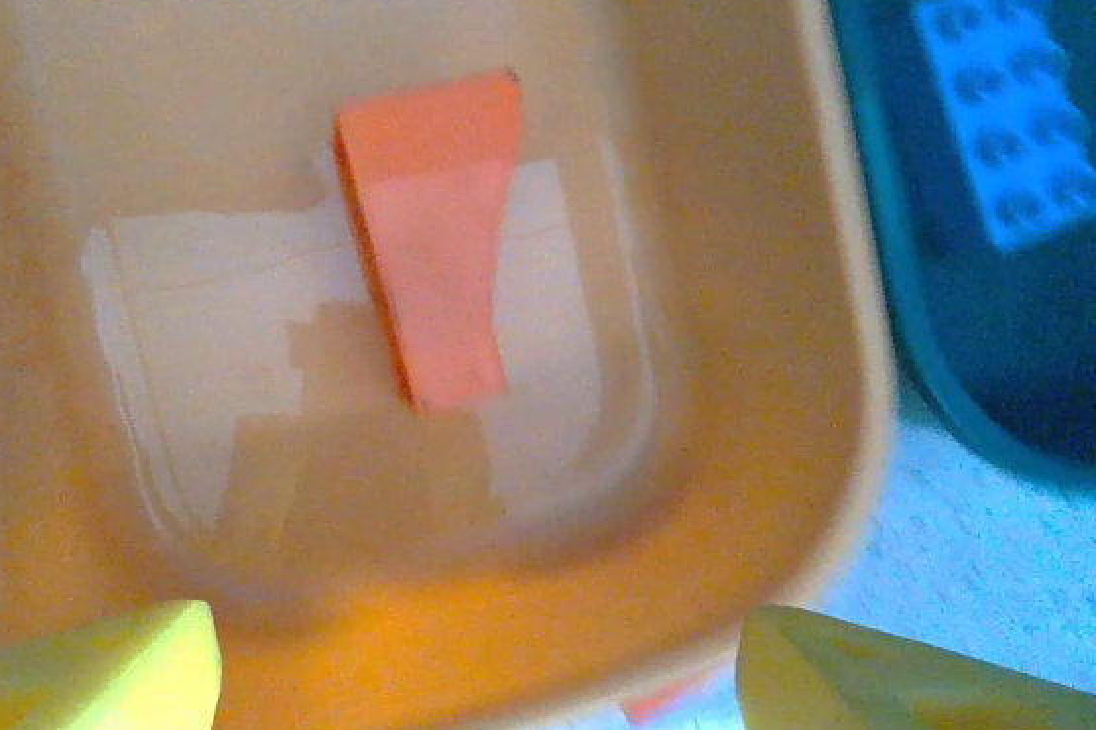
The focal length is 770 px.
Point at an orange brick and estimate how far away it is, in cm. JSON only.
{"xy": [427, 256], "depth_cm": 15.3}
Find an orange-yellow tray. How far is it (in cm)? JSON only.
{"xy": [778, 483], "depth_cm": 15.3}
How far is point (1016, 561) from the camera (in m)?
0.215
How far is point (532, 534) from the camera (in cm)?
19.4
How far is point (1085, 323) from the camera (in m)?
0.212
